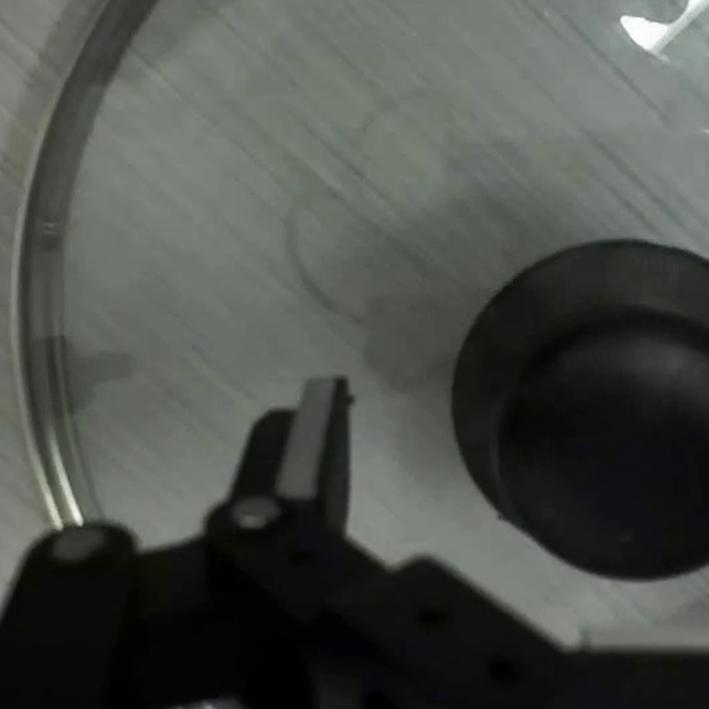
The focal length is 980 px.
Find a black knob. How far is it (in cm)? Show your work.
Position in the image: (625, 385)
Edge pixels: (589, 571), (652, 244)
Size in pixels = √((652 − 589)² + (571 − 244)²) = 333 px
Actual size ≈ 5.8 cm
Distance = focal length × actual size / size in pixels = 980 × 5.8 / 333 = 17.1 cm
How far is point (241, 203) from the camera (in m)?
0.210
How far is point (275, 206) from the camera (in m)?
0.209
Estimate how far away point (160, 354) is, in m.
0.219
